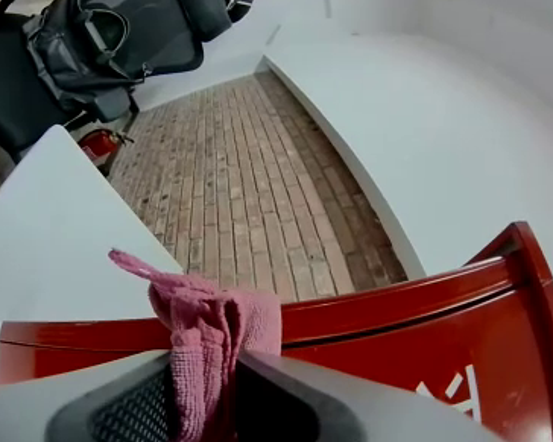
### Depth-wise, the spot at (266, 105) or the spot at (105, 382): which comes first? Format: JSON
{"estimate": "spot at (105, 382)"}

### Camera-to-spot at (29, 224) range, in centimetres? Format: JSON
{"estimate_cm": 20.6}

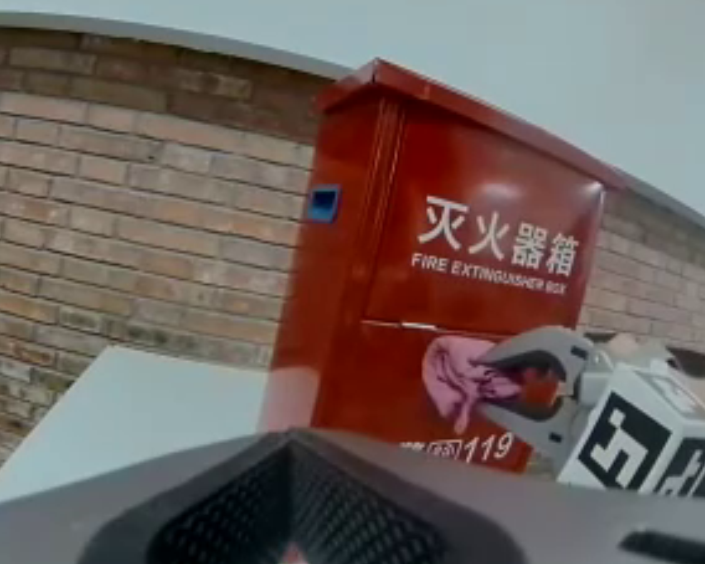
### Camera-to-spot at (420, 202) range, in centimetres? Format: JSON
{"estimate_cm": 33.1}

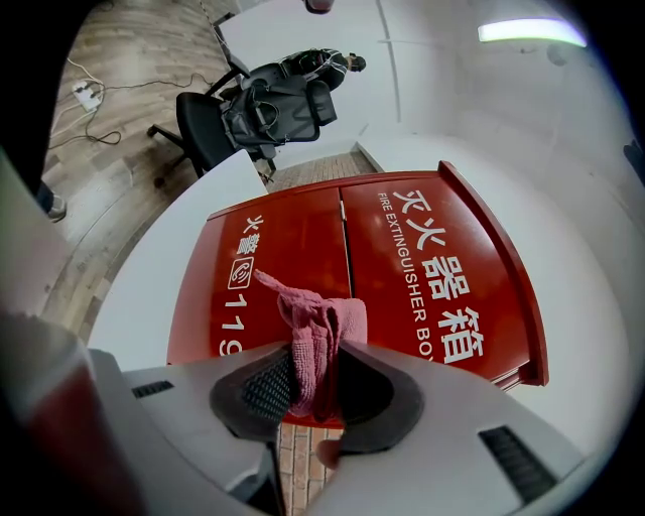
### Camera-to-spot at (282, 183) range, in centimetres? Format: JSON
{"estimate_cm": 173.6}

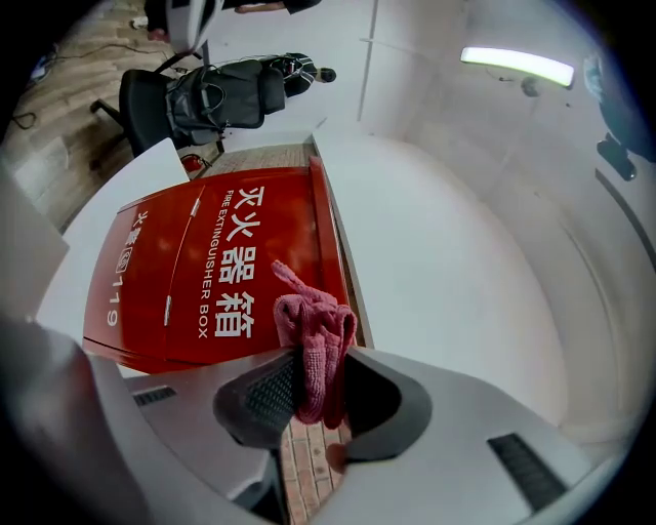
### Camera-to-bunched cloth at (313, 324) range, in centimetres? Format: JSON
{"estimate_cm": 9.8}

